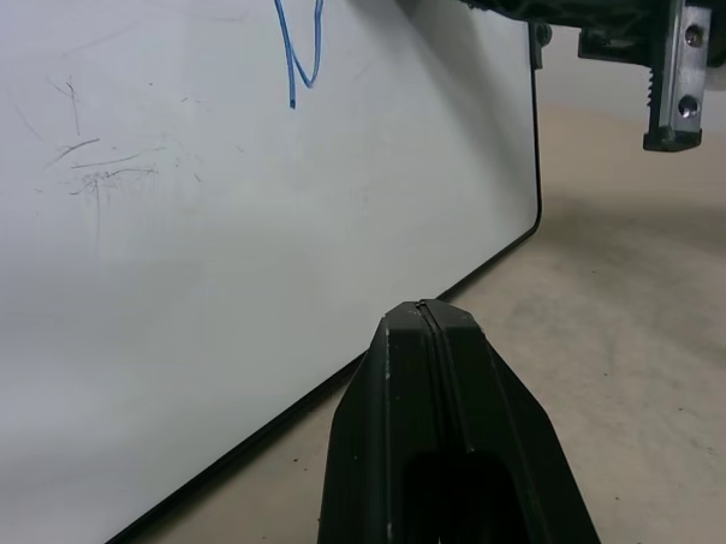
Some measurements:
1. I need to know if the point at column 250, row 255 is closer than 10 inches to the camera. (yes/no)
yes
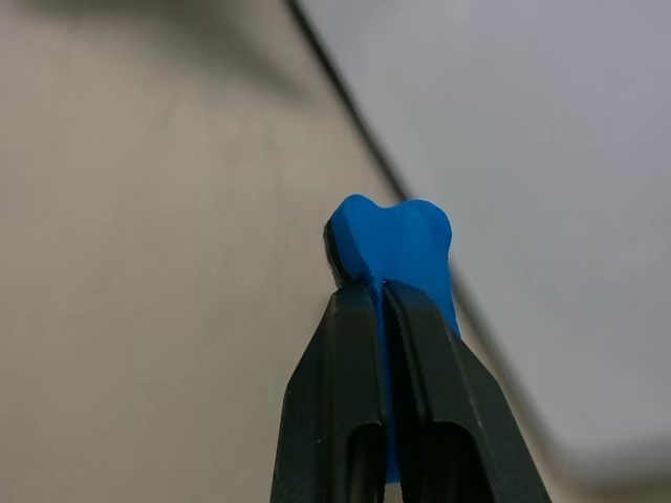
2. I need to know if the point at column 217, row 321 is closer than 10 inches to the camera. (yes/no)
yes
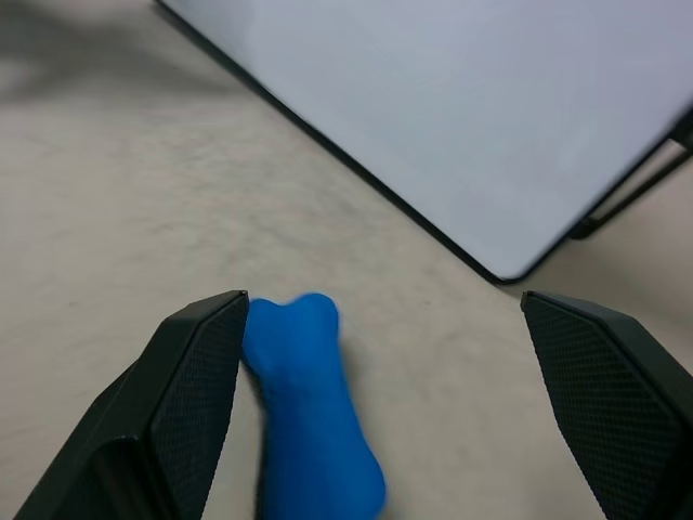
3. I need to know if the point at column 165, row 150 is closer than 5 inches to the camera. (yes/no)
no
